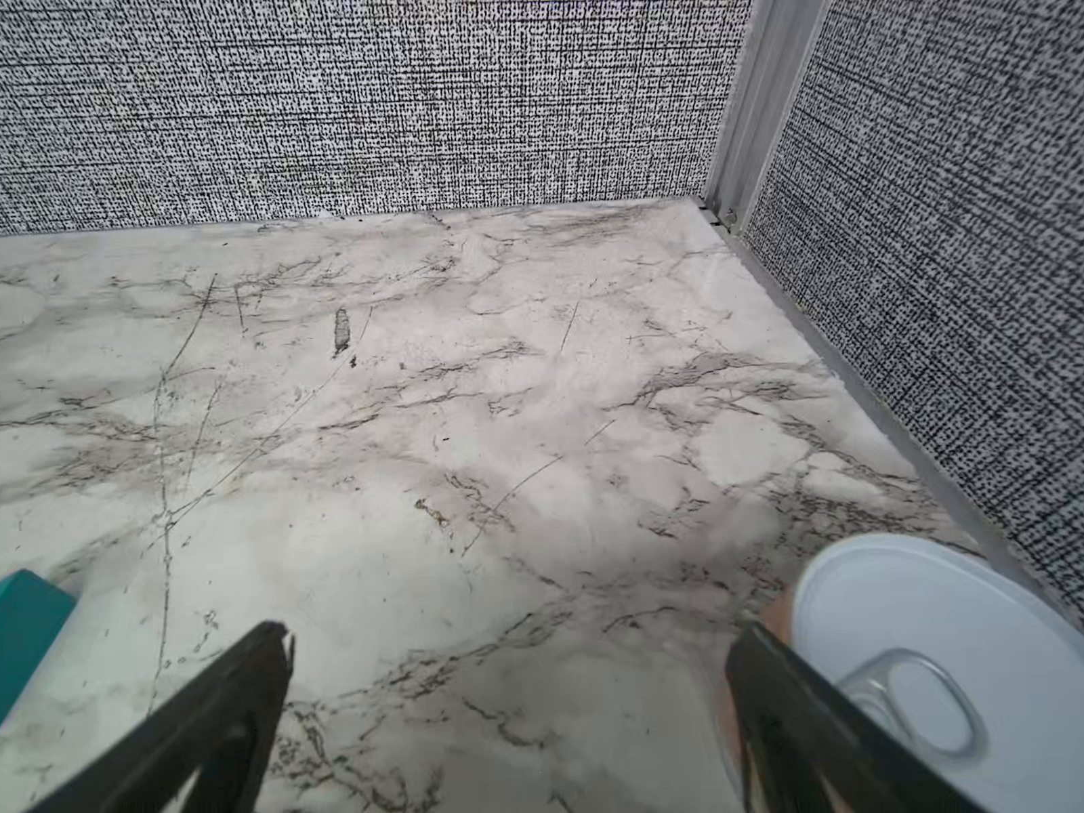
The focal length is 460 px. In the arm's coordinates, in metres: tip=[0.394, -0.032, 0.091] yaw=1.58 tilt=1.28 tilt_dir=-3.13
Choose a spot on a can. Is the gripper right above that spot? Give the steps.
Can: at (975, 618)
Going straight down, the gripper lands at: (516, 750)
Error right in the image: about 0.112 m
Error up in the image: about 0.012 m
Image right, in the arm's axes = (cos(yaw), sin(yaw)) = (cos(1.58), sin(1.58)) = (-0.009, 1.000)
Image up, in the arm's axes = (-sin(yaw), cos(yaw)) = (-1.000, -0.009)
Move = error right * image right + error up * image up = 0.112 * (-0.009, 1.000) + 0.012 * (-1.000, -0.009) = (-0.013, 0.112) m
Goal = tip + move = (0.394, -0.032) + (-0.013, 0.112) = (0.381, 0.080) m
Distance to move = sqrt((-0.013)^2 + 0.112^2) = 0.113 m
Lined up (within 0.02 m)? 0.113 >= 0.02, so no
